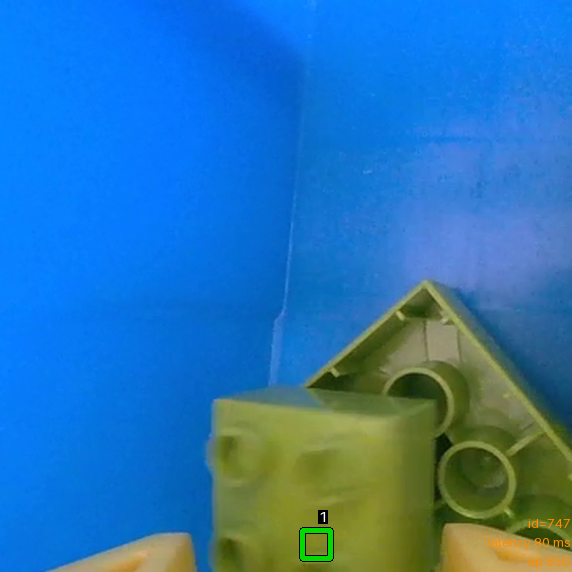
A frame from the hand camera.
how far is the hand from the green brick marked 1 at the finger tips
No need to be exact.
Close to 14mm.
